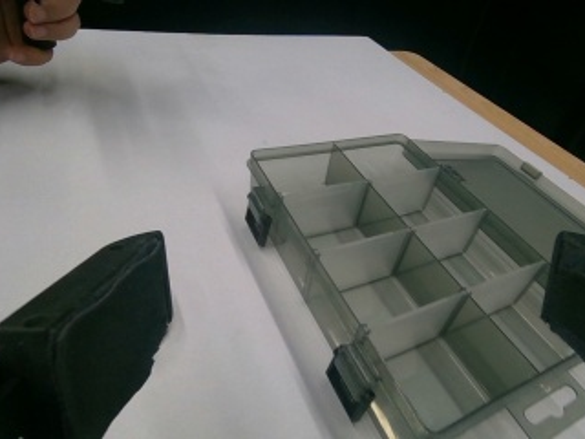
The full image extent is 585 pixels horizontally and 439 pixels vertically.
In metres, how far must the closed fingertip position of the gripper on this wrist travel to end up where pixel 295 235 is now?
0.107

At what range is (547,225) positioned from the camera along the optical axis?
0.307 meters

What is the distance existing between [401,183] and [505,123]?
0.325 m

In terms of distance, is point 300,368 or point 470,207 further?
point 470,207

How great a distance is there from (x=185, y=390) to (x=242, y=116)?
0.271 metres

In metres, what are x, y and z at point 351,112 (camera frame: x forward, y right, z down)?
(0.427, 0.065, -0.116)

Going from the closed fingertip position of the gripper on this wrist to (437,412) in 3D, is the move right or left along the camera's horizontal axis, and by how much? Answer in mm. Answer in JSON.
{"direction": "right", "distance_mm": 54}

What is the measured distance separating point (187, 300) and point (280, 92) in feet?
0.952

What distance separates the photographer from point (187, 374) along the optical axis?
192mm

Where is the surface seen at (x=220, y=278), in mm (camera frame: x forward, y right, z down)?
(237, -42, 35)

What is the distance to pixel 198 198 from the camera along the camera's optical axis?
0.289 metres

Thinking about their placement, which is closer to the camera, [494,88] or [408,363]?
[408,363]

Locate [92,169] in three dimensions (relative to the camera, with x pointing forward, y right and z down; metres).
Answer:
(0.300, -0.145, -0.037)

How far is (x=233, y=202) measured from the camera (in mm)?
291

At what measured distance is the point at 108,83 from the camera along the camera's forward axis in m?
0.402

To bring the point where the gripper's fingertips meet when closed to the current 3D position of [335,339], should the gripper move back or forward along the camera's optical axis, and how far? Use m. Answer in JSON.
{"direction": "forward", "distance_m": 0.087}

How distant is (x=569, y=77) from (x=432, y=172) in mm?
1279

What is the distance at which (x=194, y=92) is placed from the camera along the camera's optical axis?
413 mm

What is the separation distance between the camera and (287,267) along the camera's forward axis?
24.4 cm

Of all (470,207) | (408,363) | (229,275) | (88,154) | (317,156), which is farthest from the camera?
(88,154)

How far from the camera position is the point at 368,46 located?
23.72 inches

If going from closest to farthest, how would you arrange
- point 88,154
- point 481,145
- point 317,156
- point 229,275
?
point 229,275 < point 317,156 < point 88,154 < point 481,145

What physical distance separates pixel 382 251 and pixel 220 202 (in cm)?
12.5

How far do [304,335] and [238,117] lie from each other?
0.241 metres

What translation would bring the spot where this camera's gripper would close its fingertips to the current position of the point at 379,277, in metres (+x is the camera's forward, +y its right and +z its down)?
(0.134, 0.037, 0.029)

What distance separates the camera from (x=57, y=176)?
0.289 metres

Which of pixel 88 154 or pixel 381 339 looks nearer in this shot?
pixel 381 339
